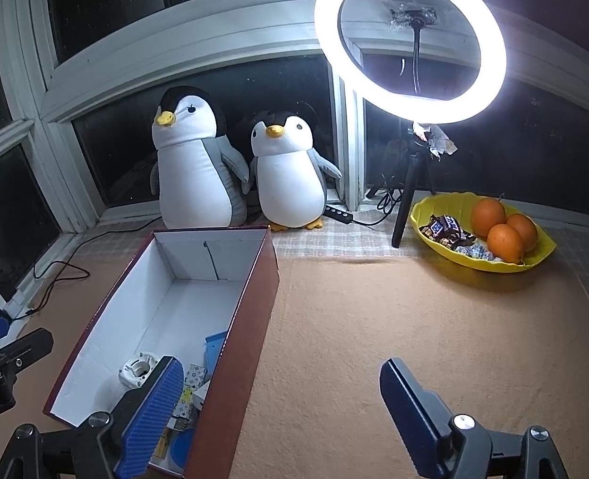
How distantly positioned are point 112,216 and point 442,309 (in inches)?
32.14

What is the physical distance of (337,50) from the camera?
14.37 inches

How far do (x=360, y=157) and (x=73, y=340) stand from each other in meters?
0.627

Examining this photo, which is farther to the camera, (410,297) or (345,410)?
(410,297)

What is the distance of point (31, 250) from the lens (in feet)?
1.770

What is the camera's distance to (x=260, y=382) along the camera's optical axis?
31.2cm

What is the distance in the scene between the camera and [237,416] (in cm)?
25.5

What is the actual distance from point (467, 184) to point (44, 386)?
36.08 inches

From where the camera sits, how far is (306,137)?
47.8cm

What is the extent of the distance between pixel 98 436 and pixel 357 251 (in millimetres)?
468

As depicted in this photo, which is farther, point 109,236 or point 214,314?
point 109,236

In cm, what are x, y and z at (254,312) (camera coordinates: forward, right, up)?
(32.2, -4.5, -8.3)

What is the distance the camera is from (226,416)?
228mm

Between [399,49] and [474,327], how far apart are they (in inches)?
17.85

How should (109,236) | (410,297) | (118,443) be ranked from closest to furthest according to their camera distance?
(118,443) → (410,297) → (109,236)

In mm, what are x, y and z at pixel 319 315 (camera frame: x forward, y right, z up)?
(387, 34, -103)

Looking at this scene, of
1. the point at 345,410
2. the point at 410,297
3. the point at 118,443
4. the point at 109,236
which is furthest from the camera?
the point at 109,236

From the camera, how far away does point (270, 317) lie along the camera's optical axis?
0.383 m

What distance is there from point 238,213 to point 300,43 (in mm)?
338

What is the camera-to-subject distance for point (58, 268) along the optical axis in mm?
557

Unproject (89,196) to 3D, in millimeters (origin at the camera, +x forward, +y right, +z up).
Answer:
(665, -567, 141)

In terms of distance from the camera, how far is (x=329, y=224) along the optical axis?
1.848ft

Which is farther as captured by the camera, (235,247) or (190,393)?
(235,247)
